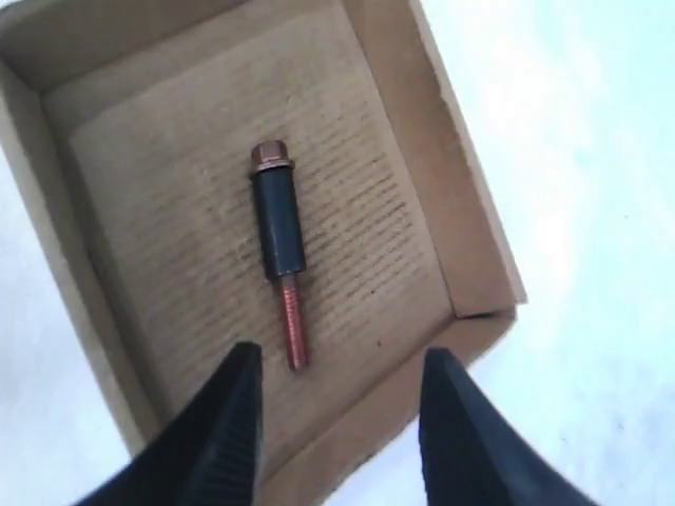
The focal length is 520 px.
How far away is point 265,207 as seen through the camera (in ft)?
0.61

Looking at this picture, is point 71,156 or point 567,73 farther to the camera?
point 567,73

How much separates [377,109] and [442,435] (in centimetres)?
14.4

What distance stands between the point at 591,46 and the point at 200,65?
184mm

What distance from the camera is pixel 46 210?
5.84 inches

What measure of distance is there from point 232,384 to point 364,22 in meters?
0.16

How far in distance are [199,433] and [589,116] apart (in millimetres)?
233

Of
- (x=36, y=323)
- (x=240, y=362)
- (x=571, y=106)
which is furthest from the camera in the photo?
(x=571, y=106)

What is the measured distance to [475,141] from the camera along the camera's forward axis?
0.749ft

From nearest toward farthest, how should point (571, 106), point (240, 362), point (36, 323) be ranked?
1. point (240, 362)
2. point (36, 323)
3. point (571, 106)

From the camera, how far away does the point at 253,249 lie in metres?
0.19

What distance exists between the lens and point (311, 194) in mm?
202

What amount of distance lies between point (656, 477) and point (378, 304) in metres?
0.16

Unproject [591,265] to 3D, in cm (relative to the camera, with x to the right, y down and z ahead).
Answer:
(11.7, 1.6, 24.2)

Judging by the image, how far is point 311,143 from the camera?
203 millimetres

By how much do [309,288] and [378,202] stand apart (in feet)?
0.15

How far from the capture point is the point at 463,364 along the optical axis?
0.617 ft

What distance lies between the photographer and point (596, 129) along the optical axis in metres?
0.25

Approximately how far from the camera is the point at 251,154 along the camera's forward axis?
19.5 centimetres

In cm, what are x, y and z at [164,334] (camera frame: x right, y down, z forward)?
(-6.1, 3.6, 18.2)

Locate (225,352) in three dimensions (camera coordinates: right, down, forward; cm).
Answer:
(-4.1, 4.4, 18.9)

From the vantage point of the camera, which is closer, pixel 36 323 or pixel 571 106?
pixel 36 323
